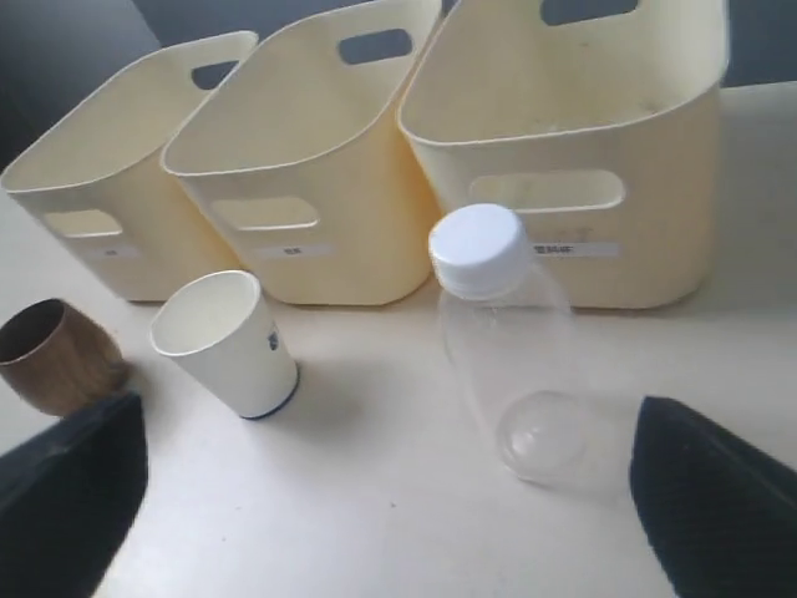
how far the bottle from gripper fingers
Tell me briefly.
=> Distance is 5.6 inches.
Which way is the wooden cup from the fingertips, left or right, and how far? Tell me briefly.
=> 9.3 inches left, more or less.
Robot, how far forward along the approach axis is the wooden cup from your fingertips? Tell me briefly.
=> Still 11.7 inches.
